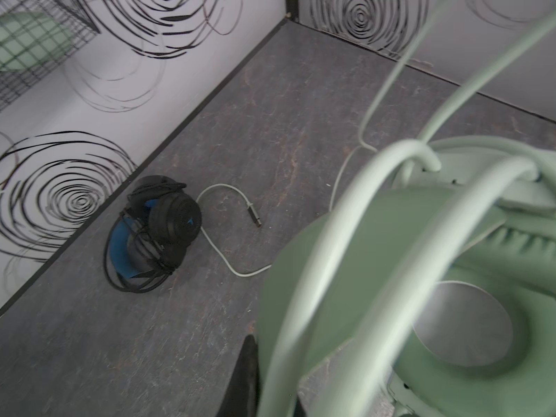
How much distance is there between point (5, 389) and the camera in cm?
41.1

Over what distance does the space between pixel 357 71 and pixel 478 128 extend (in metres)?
0.275

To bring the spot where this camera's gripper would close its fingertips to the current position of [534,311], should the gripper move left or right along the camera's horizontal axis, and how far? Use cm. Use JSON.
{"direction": "right", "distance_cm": 12.0}

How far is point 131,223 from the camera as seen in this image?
1.461 ft

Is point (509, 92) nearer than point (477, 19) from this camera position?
No

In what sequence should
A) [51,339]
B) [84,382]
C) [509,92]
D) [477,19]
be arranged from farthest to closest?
[509,92]
[477,19]
[51,339]
[84,382]

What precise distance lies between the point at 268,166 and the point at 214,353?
35.7 cm

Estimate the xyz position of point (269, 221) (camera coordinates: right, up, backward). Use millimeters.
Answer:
(-18, -26, -471)

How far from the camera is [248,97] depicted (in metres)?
0.598

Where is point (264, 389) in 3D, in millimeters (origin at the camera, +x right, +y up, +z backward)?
(-4, -46, -63)

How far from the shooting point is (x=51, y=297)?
46.7cm

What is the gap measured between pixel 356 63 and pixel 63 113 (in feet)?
2.125

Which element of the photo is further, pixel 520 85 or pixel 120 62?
pixel 520 85

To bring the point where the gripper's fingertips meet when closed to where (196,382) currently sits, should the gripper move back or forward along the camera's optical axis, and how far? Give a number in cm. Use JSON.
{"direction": "forward", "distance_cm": 29.0}

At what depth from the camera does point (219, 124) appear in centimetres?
57.8

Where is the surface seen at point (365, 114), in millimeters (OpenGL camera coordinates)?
(192, 194, -534)

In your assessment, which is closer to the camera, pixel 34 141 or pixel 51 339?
pixel 34 141

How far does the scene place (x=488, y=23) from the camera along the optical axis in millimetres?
480

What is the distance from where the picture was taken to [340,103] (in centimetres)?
55.5

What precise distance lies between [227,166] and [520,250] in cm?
49.9

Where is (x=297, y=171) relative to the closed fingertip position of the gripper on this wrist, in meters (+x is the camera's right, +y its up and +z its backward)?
(0.047, 0.125, -0.410)

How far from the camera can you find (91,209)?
21.81 inches

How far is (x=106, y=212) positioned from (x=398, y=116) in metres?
0.695

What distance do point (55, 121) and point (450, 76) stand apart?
0.857 m

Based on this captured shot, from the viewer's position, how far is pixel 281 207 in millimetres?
479

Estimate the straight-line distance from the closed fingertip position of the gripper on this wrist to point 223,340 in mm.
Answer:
362

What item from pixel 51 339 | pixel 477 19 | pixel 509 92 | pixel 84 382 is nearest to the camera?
pixel 84 382
